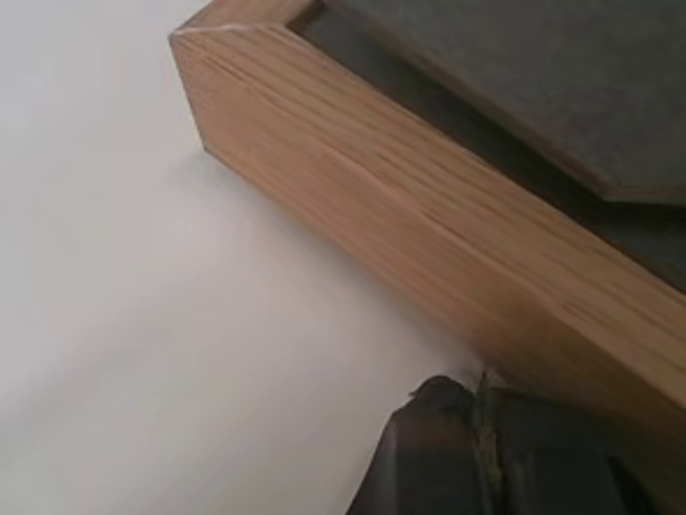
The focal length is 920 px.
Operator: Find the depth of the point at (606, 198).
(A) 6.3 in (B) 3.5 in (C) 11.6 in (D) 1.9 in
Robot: (B)
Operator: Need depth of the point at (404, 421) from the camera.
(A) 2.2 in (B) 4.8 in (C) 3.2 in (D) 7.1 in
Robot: (C)
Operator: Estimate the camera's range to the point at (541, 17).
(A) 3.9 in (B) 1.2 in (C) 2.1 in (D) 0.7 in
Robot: (A)
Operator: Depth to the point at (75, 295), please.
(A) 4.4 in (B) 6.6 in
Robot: (A)
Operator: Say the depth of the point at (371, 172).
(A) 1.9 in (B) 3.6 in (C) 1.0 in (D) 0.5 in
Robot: (B)
